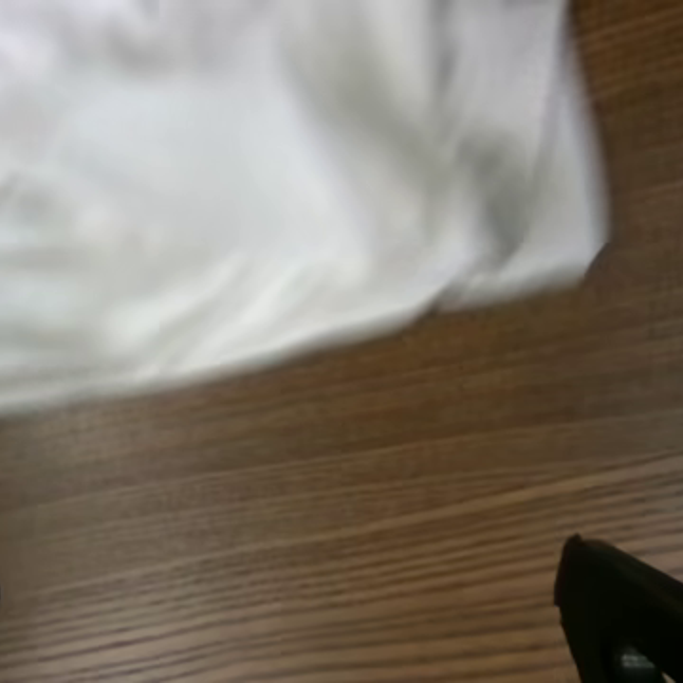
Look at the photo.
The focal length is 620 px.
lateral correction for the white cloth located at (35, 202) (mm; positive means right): -96
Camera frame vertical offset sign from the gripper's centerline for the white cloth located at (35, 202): up
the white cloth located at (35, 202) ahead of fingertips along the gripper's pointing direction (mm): 170
